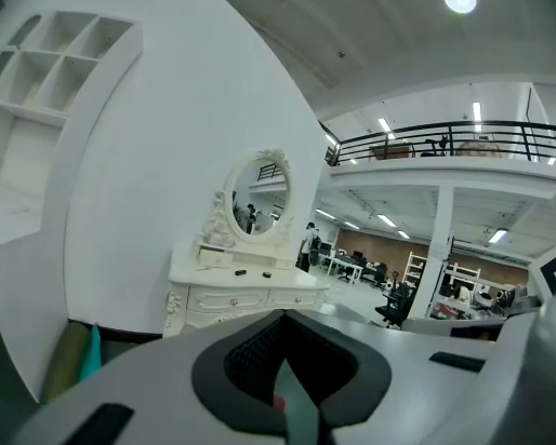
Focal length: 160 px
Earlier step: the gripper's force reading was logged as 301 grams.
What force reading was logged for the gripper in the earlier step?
301 grams

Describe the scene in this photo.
A white dressing table with drawers and an ornate oval mirror stands against a white wall, with a pale surface and a dark gripper in the foreground. Behind it is a large open workspace with desks, office chairs and a person standing, below an upper level with a black railing. White shelving is on the left.

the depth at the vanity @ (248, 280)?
Approximately 0.77 metres

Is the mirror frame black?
No, the mirror frame is white.

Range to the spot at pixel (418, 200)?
Approximately 2.91 metres

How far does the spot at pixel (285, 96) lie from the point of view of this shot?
Approximately 1.15 metres

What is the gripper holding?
Nothing that can be seen.

